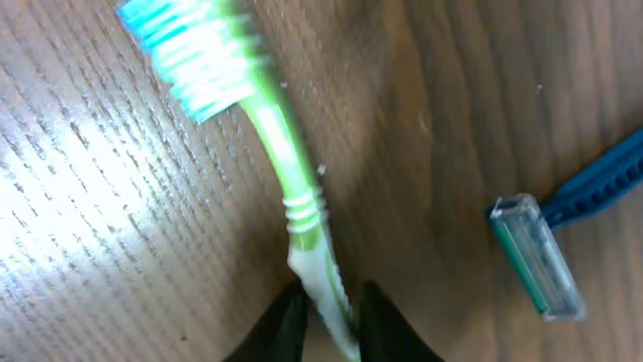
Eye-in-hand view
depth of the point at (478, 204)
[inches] 4.0 inches
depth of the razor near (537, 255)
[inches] 3.9 inches
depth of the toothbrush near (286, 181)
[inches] 3.4 inches
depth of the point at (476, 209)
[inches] 4.1 inches
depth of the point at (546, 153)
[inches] 4.1 inches
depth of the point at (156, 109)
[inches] 3.2 inches
